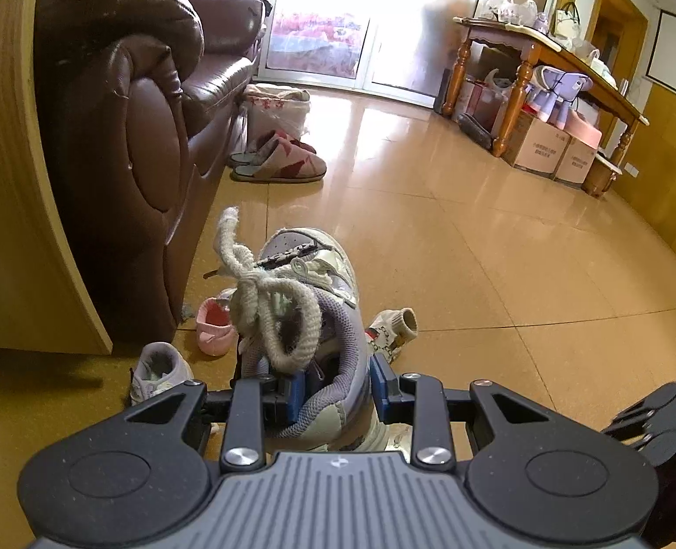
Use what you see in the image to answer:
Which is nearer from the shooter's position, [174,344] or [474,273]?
[174,344]

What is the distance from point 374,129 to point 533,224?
2.530 ft

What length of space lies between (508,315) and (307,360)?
2.024ft

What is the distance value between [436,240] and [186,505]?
0.76m

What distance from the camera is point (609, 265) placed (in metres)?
0.94

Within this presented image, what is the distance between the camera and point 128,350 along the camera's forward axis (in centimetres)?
38.8

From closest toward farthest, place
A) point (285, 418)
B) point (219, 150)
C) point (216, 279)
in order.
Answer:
point (285, 418)
point (216, 279)
point (219, 150)

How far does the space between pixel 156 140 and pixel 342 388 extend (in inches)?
12.13

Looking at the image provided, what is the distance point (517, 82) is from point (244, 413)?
1.79 m

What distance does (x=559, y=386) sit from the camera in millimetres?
485

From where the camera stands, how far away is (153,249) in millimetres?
326

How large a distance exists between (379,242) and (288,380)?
1.992 ft

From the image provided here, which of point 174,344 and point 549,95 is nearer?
point 174,344

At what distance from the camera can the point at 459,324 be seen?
1.831 ft

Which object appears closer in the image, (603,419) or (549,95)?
(603,419)

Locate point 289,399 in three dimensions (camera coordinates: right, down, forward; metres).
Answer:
(-0.015, 0.039, 0.097)

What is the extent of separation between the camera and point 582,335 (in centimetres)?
60.8

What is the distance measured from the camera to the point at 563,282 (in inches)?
29.74

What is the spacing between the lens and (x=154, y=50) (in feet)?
0.69

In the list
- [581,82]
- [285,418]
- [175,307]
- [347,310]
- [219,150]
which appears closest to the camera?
[285,418]

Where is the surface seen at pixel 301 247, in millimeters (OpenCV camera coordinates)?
(-16, -12, 140)

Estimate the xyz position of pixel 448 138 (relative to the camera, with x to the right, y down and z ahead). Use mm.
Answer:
(576, -710, 1540)

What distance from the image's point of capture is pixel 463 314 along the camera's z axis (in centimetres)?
57.8
